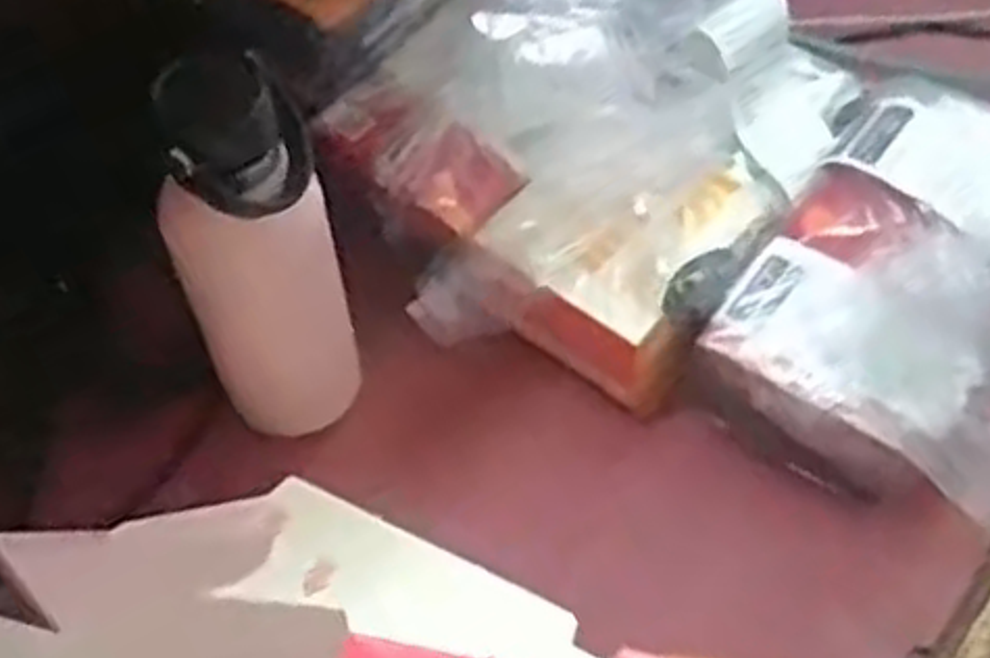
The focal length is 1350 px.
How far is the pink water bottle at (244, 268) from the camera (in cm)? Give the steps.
Opposite edges: (202, 50), (300, 437)
Real span ≈ 18.2 cm
Apparent span = sqrt((300 - 202)^2 + (437 - 50)^2) = 399 px
Depth = focal length * real span / apparent span = 1350 * 18.2 / 399 = 61.6 cm
